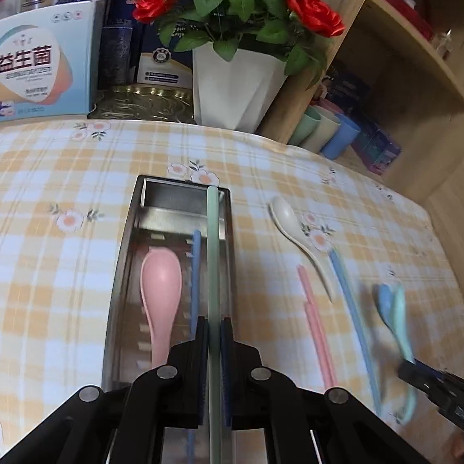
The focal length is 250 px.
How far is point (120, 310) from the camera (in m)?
0.173
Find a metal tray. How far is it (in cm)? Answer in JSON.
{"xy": [168, 209], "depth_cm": 27.6}
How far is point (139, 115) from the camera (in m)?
0.414
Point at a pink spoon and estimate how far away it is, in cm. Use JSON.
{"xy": [161, 277], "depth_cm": 21.4}
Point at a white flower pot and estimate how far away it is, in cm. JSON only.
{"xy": [234, 94], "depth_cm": 33.0}
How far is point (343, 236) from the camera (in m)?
0.347
